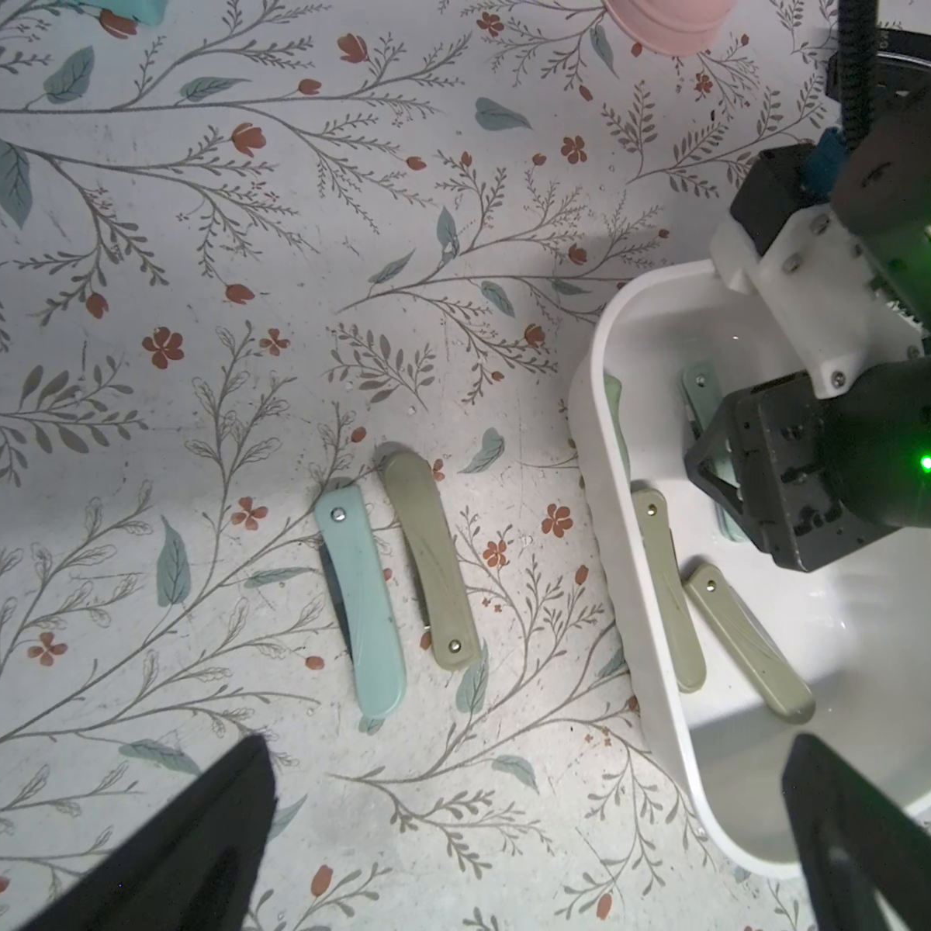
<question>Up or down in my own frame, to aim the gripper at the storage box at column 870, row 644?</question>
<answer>You'd move down.</answer>
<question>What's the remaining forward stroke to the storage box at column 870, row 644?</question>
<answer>Roughly 15.9 cm.</answer>
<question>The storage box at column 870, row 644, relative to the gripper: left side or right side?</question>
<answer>Right, that's it.</answer>
